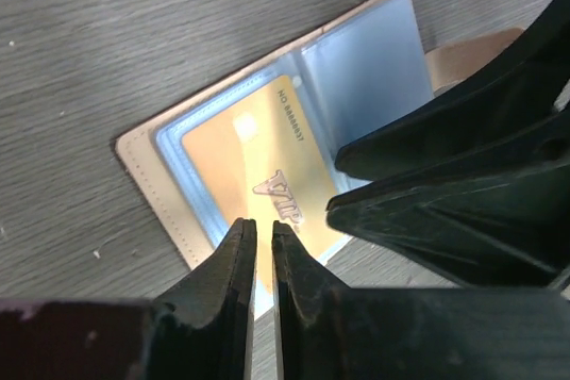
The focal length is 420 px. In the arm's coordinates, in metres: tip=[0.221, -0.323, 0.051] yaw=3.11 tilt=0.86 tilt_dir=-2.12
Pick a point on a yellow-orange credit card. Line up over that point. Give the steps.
Yellow-orange credit card: pixel (256, 162)
Spot straight below the gripper: (225, 212)
Gap right in the image ≈ 0.014 m
Gap up in the image ≈ 0.020 m
Image right, in the arm's axes = (cos(yaw), sin(yaw)) = (cos(3.11), sin(3.11)) = (-1.000, 0.032)
Image up, in the arm's axes = (-sin(yaw), cos(yaw)) = (-0.032, -1.000)
Move = gap right × image right + gap up × image up = 0.014 × (-1.000, 0.032) + 0.020 × (-0.032, -1.000) = (-0.015, -0.020) m
Target = tip + move = (0.221, -0.323) + (-0.015, -0.020) = (0.206, -0.343) m
Distance to move = √((-0.015)² + (-0.020)²) = 0.025 m
Lined up before the move (within 0.02 m)? 0.025 ≥ 0.02, so no
